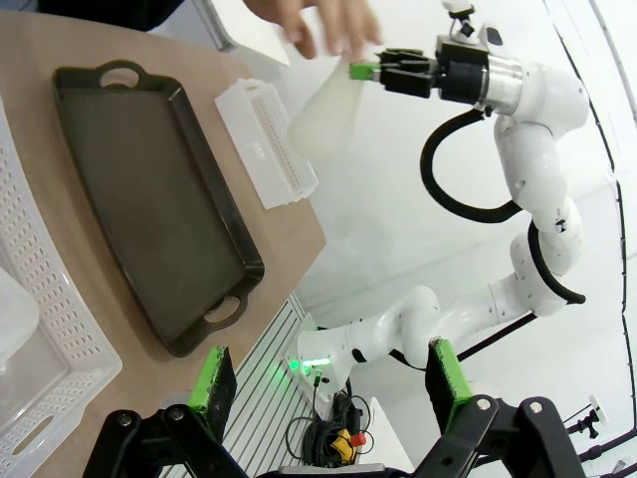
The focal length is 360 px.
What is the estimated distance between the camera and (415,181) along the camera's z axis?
169.1 centimetres

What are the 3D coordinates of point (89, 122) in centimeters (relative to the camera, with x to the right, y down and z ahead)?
(-29.7, -15.6, 38.8)

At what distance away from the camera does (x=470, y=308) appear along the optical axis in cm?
82.5

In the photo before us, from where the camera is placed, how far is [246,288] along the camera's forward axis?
1.901 ft

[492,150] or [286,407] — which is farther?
[492,150]

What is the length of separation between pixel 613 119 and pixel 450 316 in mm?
1537

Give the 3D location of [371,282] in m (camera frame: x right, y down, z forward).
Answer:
(0.294, 0.214, 1.946)

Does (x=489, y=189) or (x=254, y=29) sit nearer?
(x=254, y=29)

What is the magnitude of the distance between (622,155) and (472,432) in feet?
6.871

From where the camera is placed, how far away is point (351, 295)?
199.9cm

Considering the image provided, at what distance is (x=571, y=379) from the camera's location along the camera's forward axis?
173.3 cm

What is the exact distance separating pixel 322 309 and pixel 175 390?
1702 millimetres

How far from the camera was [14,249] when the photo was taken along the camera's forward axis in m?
0.234

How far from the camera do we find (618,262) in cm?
150.9

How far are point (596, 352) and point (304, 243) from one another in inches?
77.73

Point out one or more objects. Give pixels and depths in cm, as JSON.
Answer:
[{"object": "held flask", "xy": [326, 111], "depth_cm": 45.9}]

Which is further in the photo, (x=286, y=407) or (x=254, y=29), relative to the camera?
(x=254, y=29)

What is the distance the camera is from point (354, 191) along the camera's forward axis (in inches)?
69.65
